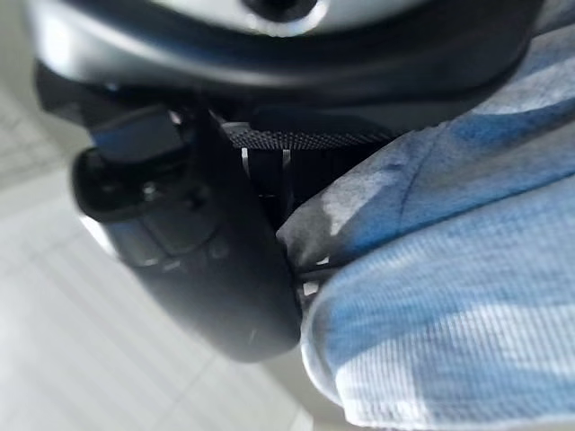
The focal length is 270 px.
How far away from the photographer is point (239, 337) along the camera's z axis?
8.7cm

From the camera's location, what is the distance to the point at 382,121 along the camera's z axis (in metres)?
0.062

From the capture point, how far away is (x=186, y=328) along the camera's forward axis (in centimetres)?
8.3

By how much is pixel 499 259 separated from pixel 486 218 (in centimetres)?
1.0

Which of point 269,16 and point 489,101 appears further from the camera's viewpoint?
point 489,101

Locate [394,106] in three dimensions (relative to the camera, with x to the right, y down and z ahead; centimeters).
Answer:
(2.3, -2.6, 5.9)

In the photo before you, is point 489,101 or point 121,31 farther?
point 489,101

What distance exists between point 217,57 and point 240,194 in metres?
0.029

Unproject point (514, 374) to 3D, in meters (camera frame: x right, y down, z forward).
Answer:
(0.052, 0.034, 0.061)

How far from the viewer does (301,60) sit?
5.1 centimetres

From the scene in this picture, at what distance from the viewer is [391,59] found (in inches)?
2.02

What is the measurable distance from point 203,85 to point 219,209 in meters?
0.025

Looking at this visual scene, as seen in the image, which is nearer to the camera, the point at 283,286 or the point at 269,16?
the point at 269,16

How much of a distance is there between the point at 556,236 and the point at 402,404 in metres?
0.055

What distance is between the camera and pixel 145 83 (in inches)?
2.04

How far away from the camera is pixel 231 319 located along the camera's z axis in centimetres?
8.1

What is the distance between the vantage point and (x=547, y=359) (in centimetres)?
5.9
